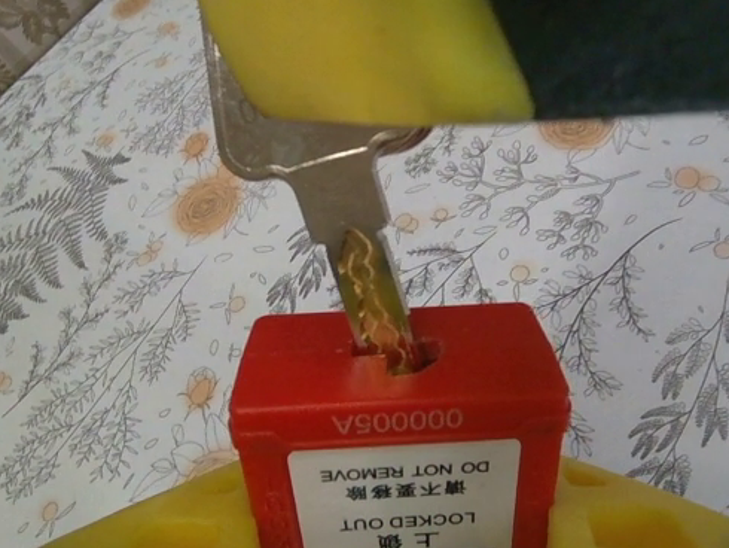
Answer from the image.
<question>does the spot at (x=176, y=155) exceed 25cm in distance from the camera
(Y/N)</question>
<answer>Y</answer>
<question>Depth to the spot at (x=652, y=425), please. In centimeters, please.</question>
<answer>22.3cm</answer>
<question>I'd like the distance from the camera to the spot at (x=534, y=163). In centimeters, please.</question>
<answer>30.2cm</answer>
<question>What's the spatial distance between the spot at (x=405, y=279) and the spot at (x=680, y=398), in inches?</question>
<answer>5.2in</answer>
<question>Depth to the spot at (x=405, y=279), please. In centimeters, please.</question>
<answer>29.0cm</answer>
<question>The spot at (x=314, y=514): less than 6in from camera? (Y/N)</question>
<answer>Y</answer>
